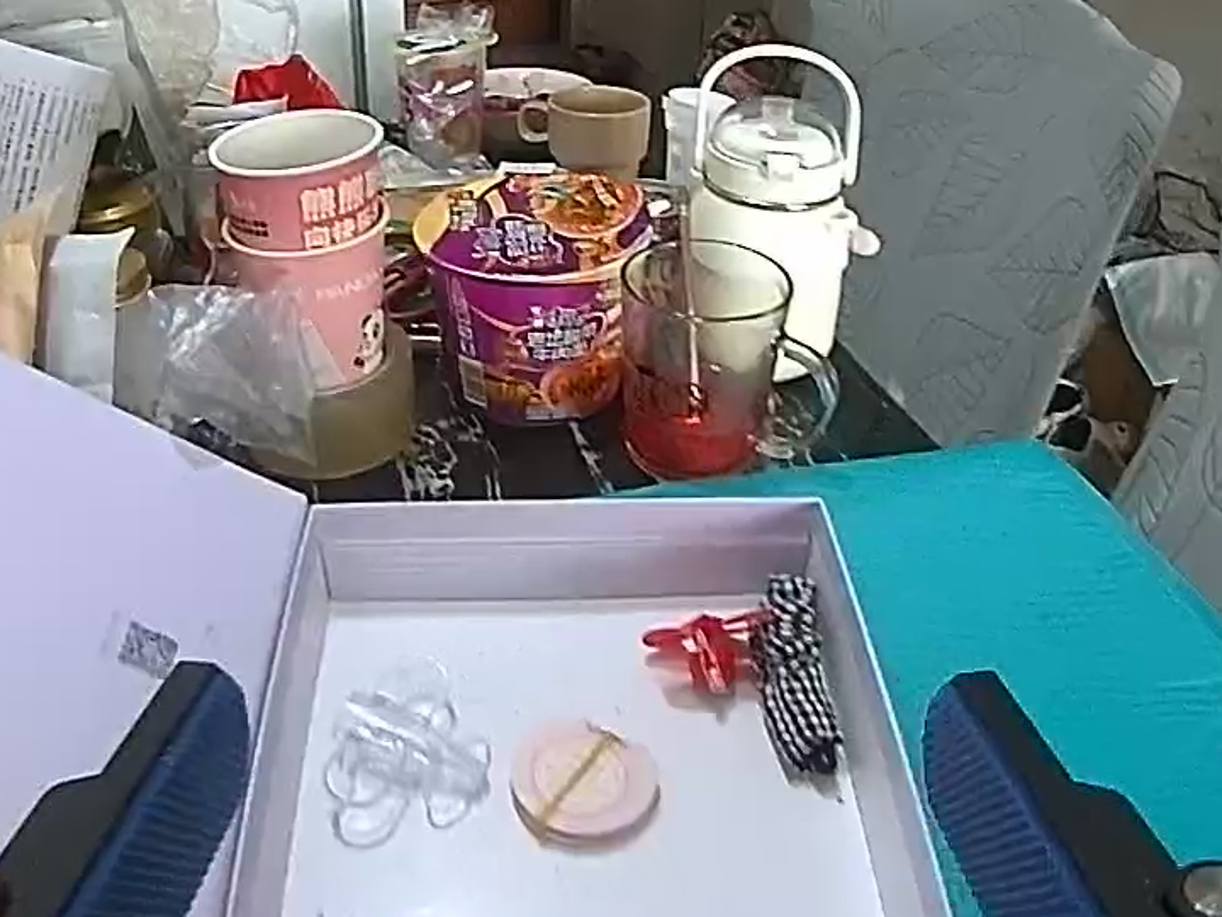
1. Would a hand coming straight in from the right edge of the frame pass the round pink compact near [586, 780]'s horizontal position before reaching the checked bow near [798, 666]'s? Answer in JSON.
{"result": "no"}
2. If the round pink compact near [586, 780] and the checked bow near [798, 666] are sorted by x with reverse=False, which ends up last, the round pink compact near [586, 780] or the checked bow near [798, 666]? Answer in JSON.
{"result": "the checked bow"}
